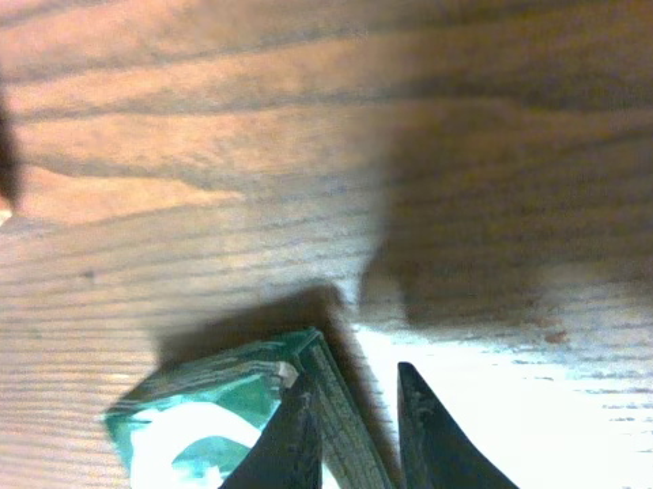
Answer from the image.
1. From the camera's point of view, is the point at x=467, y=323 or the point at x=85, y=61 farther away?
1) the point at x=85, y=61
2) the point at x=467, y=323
1) the point at x=85, y=61
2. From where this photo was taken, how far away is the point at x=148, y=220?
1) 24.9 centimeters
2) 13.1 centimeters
2) 13.1 centimeters
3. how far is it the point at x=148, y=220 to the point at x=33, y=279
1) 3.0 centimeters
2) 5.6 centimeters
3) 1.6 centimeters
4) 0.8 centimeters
2) 5.6 centimeters
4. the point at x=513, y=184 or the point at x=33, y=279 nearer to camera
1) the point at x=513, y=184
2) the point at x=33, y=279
1) the point at x=513, y=184
